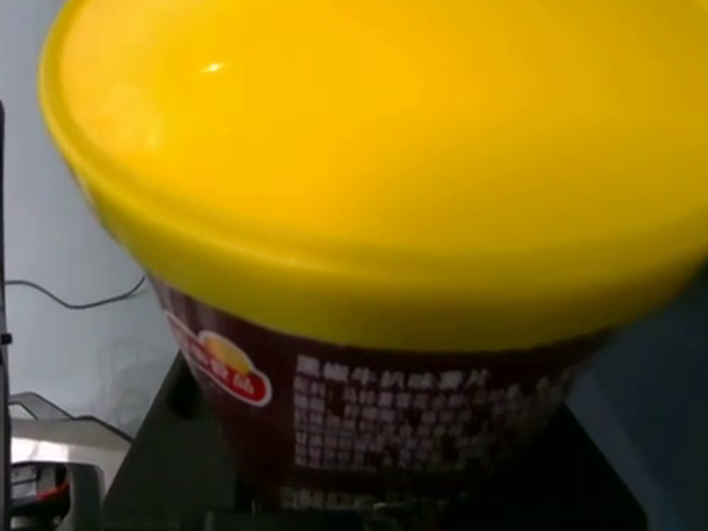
depth of the surface at [700, 295]: 39 centimetres
sensor-to-surface at [33, 269] distance: 114 centimetres
distance the surface at [141, 367] to the surface at [700, 295]: 99 centimetres
the surface at [71, 253] / the surface at [690, 505] distance: 122 centimetres
depth reading for the surface at [690, 505]: 29 centimetres
the surface at [90, 331] camera depth: 110 centimetres
the surface at [684, 487] distance from lens: 30 centimetres
